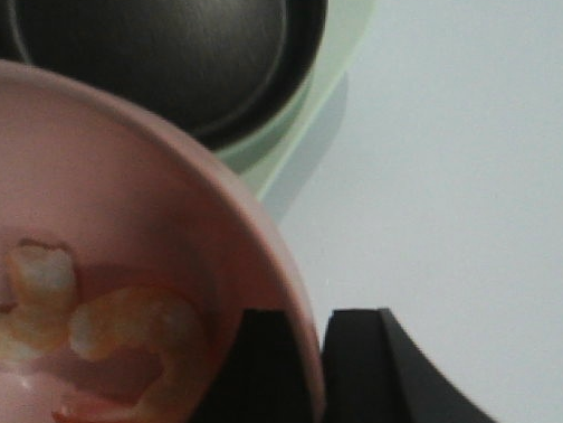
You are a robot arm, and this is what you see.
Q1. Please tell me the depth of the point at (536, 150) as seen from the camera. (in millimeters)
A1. 350 mm

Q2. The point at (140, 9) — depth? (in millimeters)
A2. 270 mm

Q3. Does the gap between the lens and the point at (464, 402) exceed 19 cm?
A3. No

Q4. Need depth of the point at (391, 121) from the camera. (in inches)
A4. 13.4 in

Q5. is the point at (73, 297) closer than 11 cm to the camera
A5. No

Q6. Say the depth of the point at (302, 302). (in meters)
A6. 0.106 m

